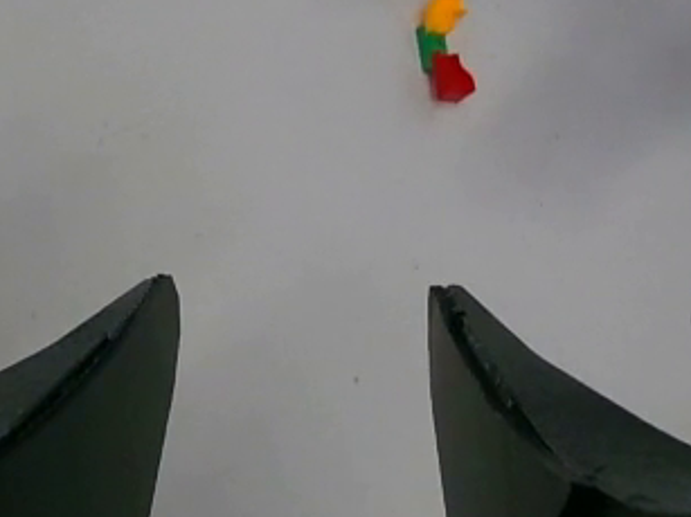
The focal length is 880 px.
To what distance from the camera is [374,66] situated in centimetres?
52.8

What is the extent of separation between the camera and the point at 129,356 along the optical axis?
4.57 inches

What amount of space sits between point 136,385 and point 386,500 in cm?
34.6

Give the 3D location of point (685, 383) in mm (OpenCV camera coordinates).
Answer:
(223, 81, 587)

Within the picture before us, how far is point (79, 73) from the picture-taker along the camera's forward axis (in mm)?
427

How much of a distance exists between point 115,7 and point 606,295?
0.35 m

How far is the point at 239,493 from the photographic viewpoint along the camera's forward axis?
409 millimetres

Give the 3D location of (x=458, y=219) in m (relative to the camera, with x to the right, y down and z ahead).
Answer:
(0.067, -0.024, 0.526)

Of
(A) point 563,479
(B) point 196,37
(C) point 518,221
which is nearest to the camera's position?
(A) point 563,479

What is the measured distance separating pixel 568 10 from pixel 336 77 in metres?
0.23

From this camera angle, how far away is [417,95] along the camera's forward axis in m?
0.54

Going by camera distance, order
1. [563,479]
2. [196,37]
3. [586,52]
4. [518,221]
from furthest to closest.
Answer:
[586,52], [518,221], [196,37], [563,479]

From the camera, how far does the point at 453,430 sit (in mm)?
119

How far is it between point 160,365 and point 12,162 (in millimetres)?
294

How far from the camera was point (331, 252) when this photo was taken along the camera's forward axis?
1.552 ft

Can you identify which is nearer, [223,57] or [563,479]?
[563,479]

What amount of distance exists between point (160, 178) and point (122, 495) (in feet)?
1.09

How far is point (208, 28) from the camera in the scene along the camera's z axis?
474 millimetres

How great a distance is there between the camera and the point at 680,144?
0.66 m

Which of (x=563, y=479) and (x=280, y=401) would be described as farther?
(x=280, y=401)

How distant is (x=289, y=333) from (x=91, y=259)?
0.343 ft

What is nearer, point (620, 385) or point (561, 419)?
point (561, 419)

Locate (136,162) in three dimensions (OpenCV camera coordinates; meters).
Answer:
(-0.103, -0.047, 0.430)
